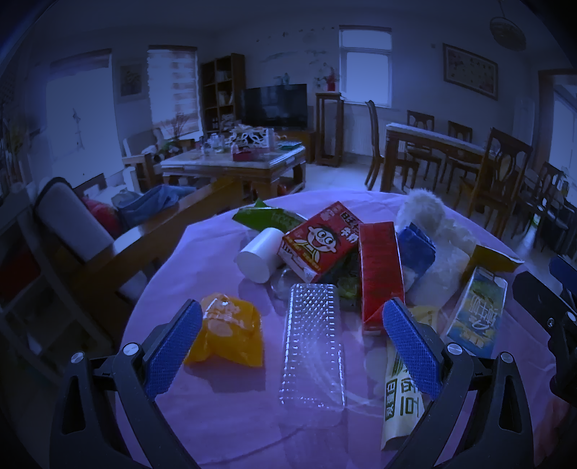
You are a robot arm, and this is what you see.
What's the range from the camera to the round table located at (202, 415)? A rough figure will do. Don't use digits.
twelve centimetres

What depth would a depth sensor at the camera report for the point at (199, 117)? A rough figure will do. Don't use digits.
three hundred forty-one centimetres

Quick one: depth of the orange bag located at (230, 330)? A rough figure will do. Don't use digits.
fifteen centimetres

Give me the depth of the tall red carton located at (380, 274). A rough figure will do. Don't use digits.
seventeen centimetres

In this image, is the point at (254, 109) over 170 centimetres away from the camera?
yes

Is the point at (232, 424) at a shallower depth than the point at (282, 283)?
yes

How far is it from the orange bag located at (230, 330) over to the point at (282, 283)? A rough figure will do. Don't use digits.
nine centimetres

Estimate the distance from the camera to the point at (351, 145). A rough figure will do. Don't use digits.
three hundred six centimetres

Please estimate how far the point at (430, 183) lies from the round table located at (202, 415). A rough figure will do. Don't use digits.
three hundred eighteen centimetres

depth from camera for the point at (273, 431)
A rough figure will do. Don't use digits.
twelve centimetres

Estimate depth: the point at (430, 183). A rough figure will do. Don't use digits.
two hundred forty-seven centimetres

